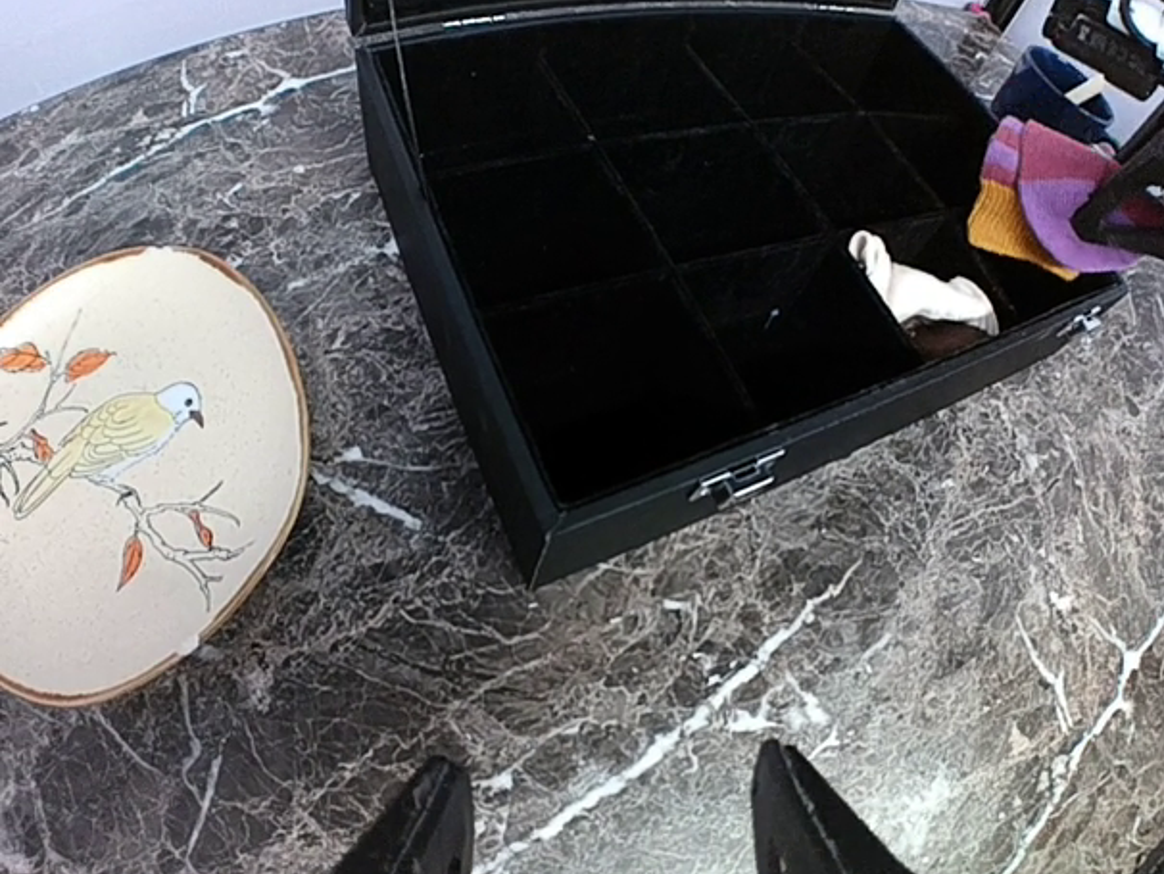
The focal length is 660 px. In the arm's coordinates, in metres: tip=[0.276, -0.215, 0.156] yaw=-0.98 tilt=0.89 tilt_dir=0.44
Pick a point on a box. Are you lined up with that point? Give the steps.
Box: at (629, 166)
Spot straight below the gripper: (538, 754)
Offset right in the picture ~ 0.031 m
Offset up in the picture ~ 0.240 m
Picture right, in the arm's axes = (cos(yaw), sin(yaw)) = (cos(-0.98), sin(-0.98)) = (0.557, -0.830)
Picture up, in the arm's axes = (-sin(yaw), cos(yaw)) = (0.830, 0.557)
Move = offset right * picture right + offset up * picture up = 0.031 * (0.557, -0.830) + 0.240 * (0.830, 0.557) = (0.216, 0.108) m
Target = tip + move = (0.276, -0.215) + (0.216, 0.108) = (0.492, -0.107) m
Length of the move = sqrt(0.216**2 + 0.108**2) = 0.241 m
Lined up (within 0.02 m)? 0.241 >= 0.02, so no
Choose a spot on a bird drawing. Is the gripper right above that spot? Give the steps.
Bird drawing: at (125, 431)
Spot straight below the gripper: (538, 754)
Offset right in the picture ~ -0.179 m
Offset up in the picture ~ 0.112 m
Picture right, in the arm's axes = (cos(yaw), sin(yaw)) = (cos(-0.98), sin(-0.98)) = (0.557, -0.830)
Picture up, in the arm's axes = (-sin(yaw), cos(yaw)) = (0.830, 0.557)
Move = offset right * picture right + offset up * picture up = -0.179 * (0.557, -0.830) + 0.112 * (0.830, 0.557) = (-0.007, 0.211) m
Target = tip + move = (0.276, -0.215) + (-0.007, 0.211) = (0.269, -0.004) m
Length of the move = sqrt((-0.007)**2 + 0.211**2) = 0.211 m
Lined up (within 0.02 m)? 0.211 >= 0.02, so no
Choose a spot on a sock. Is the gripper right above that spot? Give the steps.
Sock: at (1001, 229)
Spot straight below the gripper: (538, 754)
Offset right in the picture ~ 0.212 m
Offset up in the picture ~ 0.213 m
Picture right, in the arm's axes = (cos(yaw), sin(yaw)) = (cos(-0.98), sin(-0.98)) = (0.557, -0.830)
Picture up, in the arm's axes = (-sin(yaw), cos(yaw)) = (0.830, 0.557)
Move = offset right * picture right + offset up * picture up = 0.212 * (0.557, -0.830) + 0.213 * (0.830, 0.557) = (0.295, -0.057) m
Target = tip + move = (0.276, -0.215) + (0.295, -0.057) = (0.571, -0.272) m
Length of the move = sqrt(0.295**2 + (-0.057)**2) = 0.300 m
Lined up (within 0.02 m)? 0.300 >= 0.02, so no
